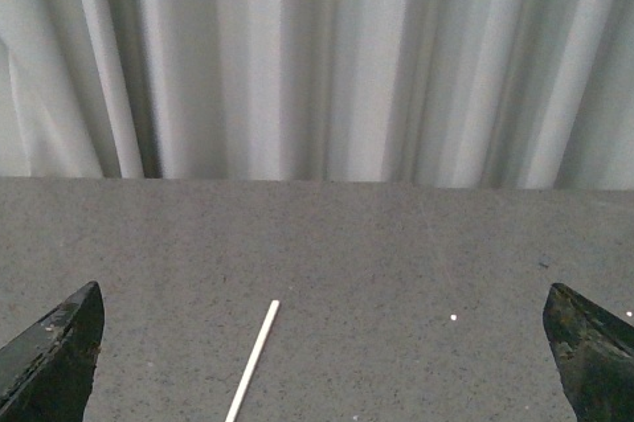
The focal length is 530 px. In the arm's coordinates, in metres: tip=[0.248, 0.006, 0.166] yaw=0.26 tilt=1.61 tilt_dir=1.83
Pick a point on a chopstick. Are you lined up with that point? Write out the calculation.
Chopstick: at (240, 394)
Spot straight below the gripper: below the image
Error right in the image ≈ -0.036 m
Error up in the image ≈ 0.204 m
Image right, in the arm's axes = (cos(yaw), sin(yaw)) = (cos(0.26), sin(0.26)) = (0.966, 0.257)
Image up, in the arm's axes = (-sin(yaw), cos(yaw)) = (-0.257, 0.966)
Move = error right × image right + error up × image up = -0.036 × (0.966, 0.257) + 0.204 × (-0.257, 0.966) = (-0.087, 0.188) m
New position = tip + move = (0.248, 0.006) + (-0.087, 0.188) = (0.161, 0.194) m
Length of the move = √((-0.087)² + 0.188²) = 0.207 m
Lined up (within 0.02 m)? 0.207 ≥ 0.02, so no
